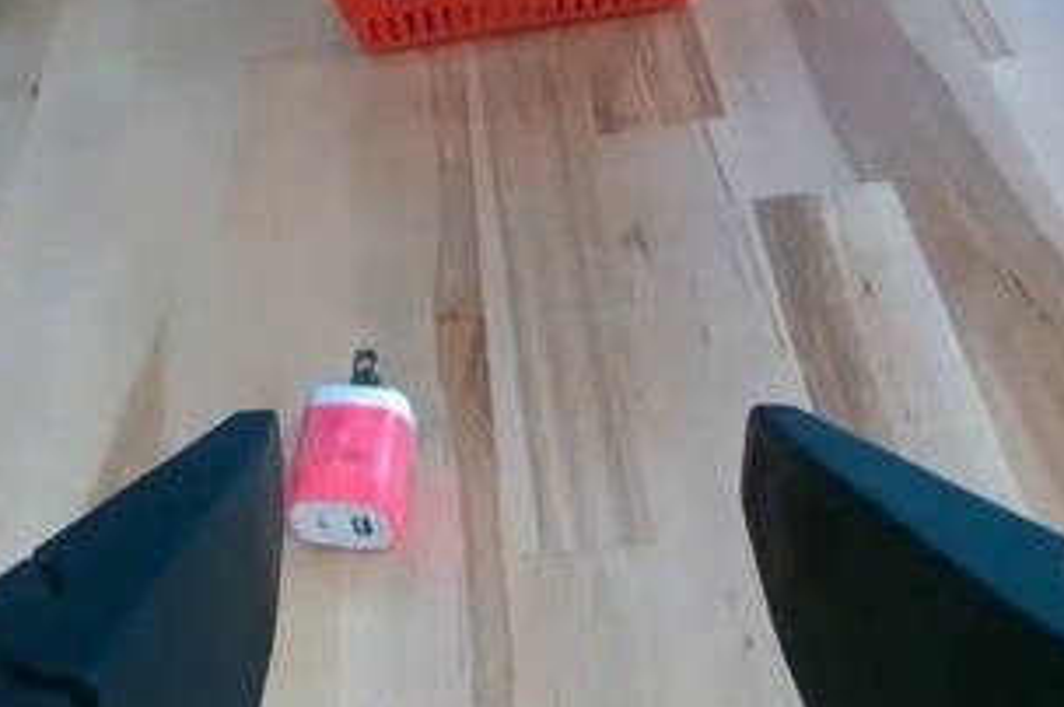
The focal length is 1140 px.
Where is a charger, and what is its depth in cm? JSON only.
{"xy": [351, 470], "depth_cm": 29.1}
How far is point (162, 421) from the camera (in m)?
0.347
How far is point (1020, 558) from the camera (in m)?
0.074
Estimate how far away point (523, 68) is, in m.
0.424
